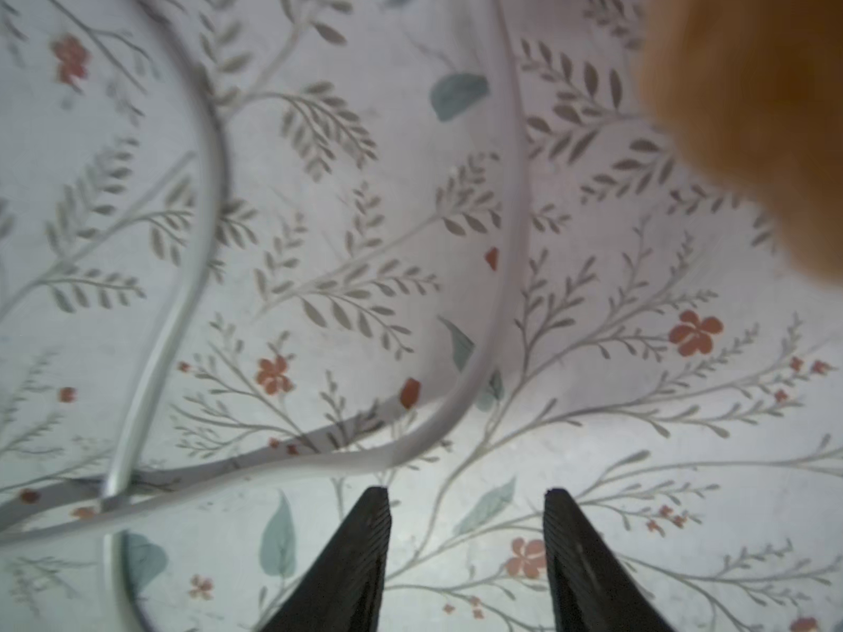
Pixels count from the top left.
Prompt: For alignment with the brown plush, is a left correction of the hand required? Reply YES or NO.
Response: NO

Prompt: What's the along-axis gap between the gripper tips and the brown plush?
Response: Around 5.2 cm forward.

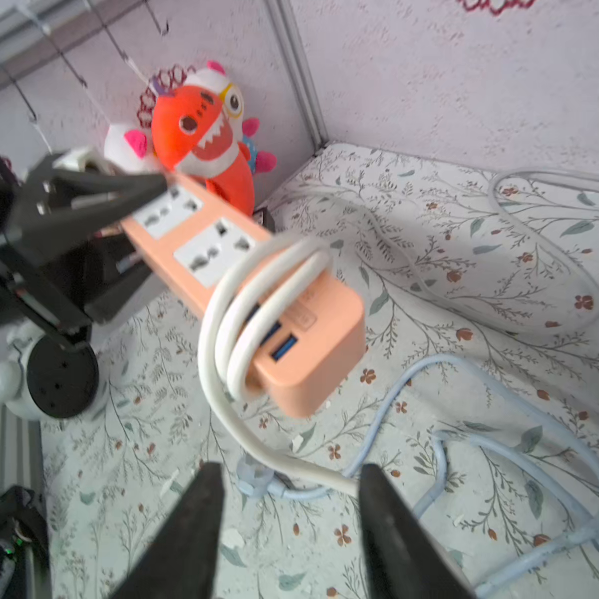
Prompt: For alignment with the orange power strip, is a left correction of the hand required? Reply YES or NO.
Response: YES

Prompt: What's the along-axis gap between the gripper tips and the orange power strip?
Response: Around 10.3 cm forward.

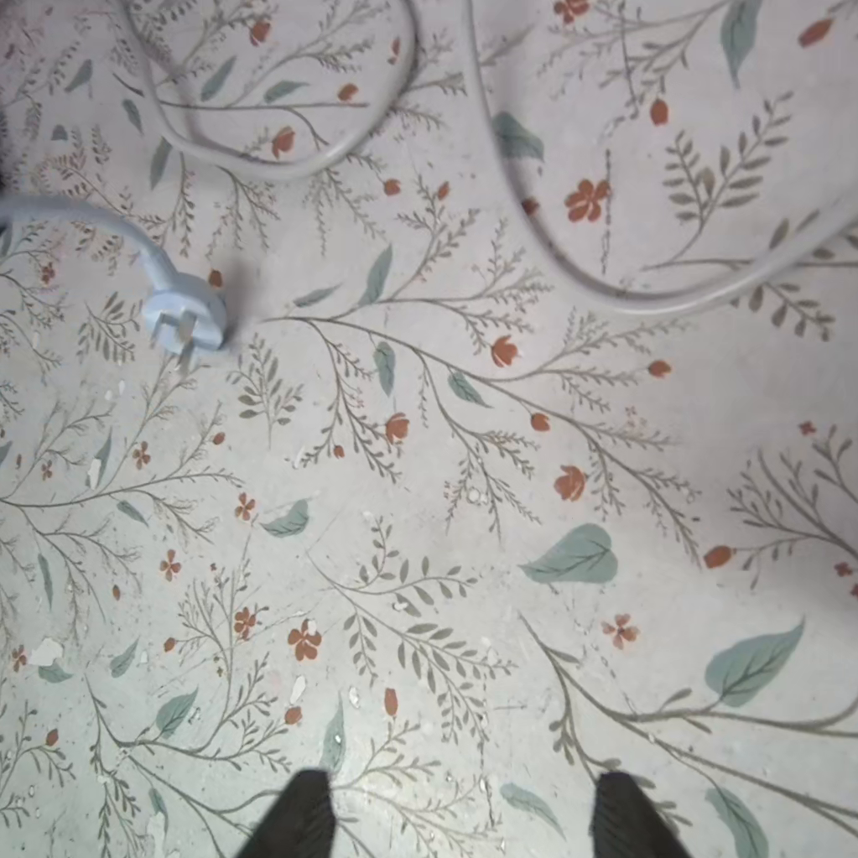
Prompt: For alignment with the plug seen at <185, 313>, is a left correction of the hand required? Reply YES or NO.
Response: YES

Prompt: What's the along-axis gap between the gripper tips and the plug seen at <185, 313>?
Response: Around 22.4 cm forward.

